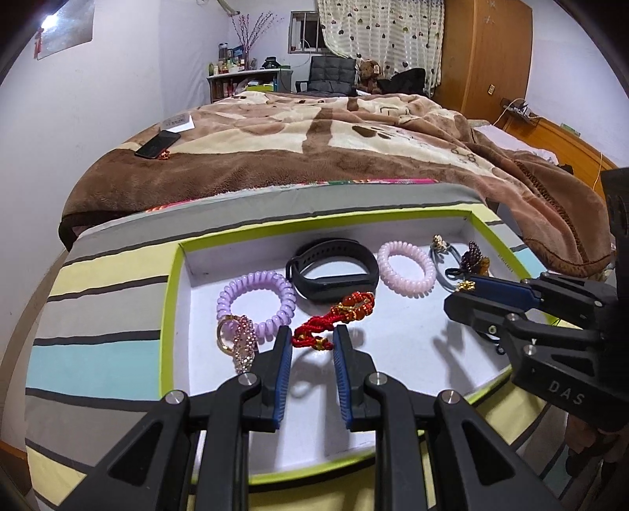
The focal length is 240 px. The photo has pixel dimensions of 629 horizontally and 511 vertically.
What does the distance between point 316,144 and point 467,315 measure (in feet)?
1.895

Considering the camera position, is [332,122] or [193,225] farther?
[332,122]

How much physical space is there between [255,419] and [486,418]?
0.476ft

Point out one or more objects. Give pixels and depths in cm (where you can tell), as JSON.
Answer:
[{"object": "striped box", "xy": [98, 315]}, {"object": "brown blanket", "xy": [315, 149], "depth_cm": 53.4}, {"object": "rhinestone clip", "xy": [242, 344], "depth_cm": 13.1}, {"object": "phone", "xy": [157, 144], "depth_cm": 52.9}, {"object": "white card", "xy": [179, 123], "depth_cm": 61.3}, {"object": "black wristband", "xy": [334, 269]}]

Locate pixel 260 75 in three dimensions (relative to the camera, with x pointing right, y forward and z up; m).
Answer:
(-0.482, 1.709, 1.849)

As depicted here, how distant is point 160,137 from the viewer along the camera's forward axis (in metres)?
0.553

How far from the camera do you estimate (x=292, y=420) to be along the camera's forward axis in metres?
0.111

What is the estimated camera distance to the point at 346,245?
186 millimetres

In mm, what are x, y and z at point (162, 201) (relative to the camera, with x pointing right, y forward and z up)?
(-297, 404, 139)

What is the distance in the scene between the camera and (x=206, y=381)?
0.121 meters

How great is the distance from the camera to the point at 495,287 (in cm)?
12.9

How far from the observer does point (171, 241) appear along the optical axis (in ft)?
0.665

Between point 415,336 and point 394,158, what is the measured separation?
541 millimetres

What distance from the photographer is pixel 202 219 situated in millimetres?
223

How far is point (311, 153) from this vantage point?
520 millimetres

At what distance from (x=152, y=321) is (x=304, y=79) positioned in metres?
2.615

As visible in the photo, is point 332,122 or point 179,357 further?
point 332,122

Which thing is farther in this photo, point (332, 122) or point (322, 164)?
point (332, 122)
